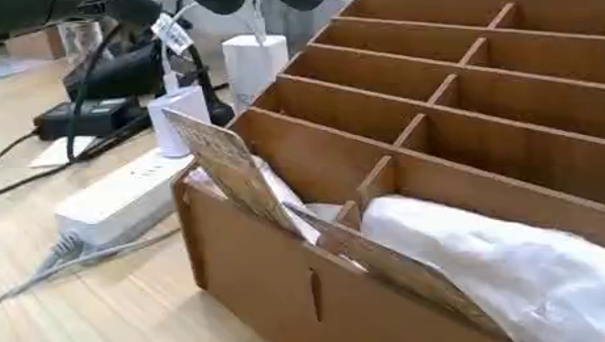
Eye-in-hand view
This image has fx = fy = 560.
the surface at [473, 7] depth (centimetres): 28.4
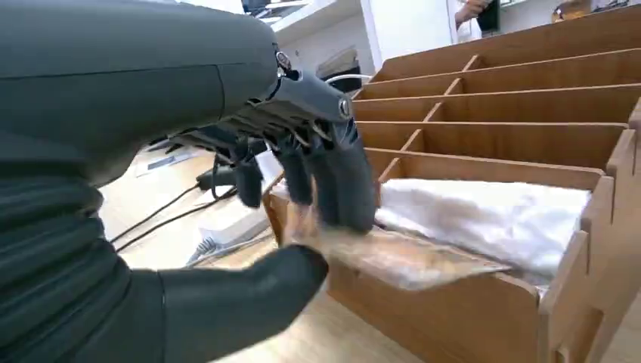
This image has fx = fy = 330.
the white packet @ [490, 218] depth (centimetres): 12.3
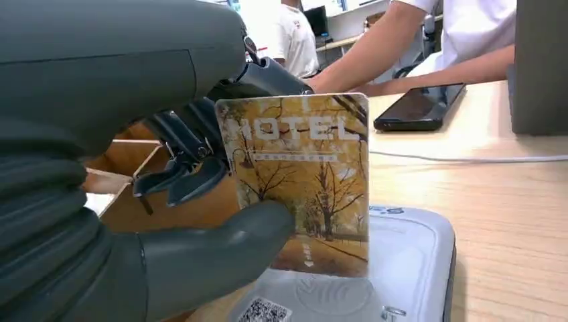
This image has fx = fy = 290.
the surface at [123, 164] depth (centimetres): 20.2
